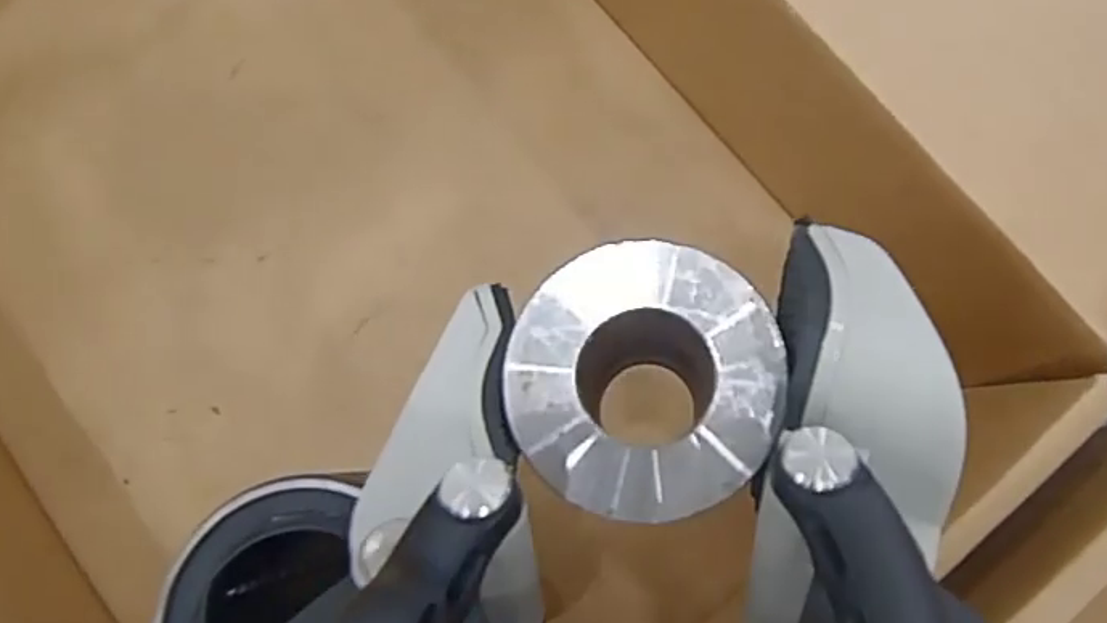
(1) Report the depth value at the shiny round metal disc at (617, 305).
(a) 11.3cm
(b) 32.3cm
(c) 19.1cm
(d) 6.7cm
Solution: (a)
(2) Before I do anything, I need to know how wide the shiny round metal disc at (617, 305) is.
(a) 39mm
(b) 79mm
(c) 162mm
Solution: (a)
